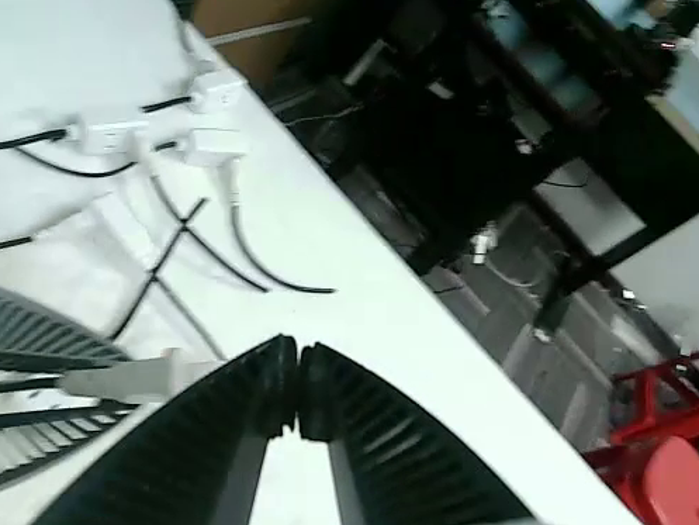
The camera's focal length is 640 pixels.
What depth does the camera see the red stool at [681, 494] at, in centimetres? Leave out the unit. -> 125
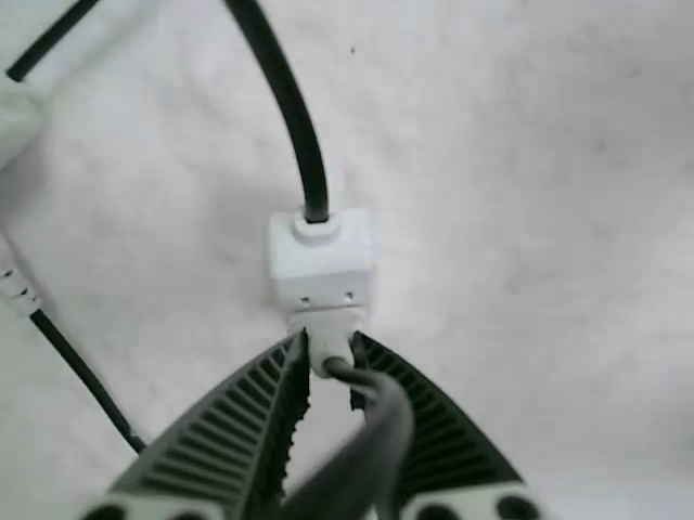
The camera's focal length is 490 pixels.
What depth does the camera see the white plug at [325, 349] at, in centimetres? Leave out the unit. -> 12
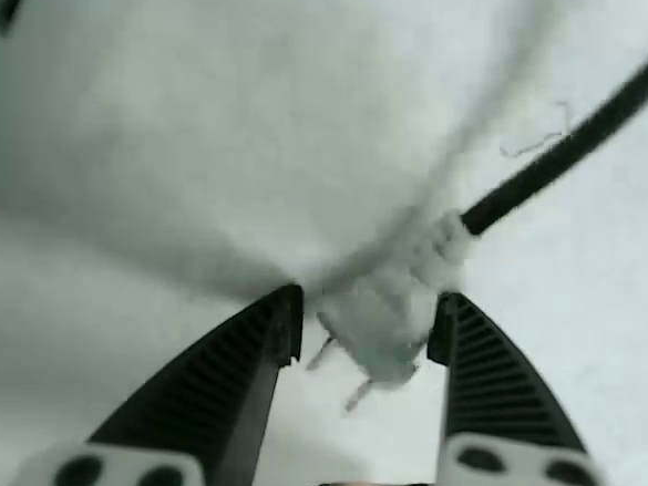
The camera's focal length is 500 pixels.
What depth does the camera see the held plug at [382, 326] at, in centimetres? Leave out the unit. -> 13
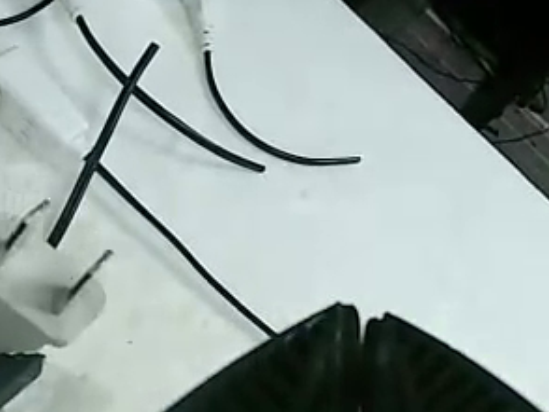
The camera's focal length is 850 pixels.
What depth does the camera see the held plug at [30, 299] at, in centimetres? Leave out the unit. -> 19
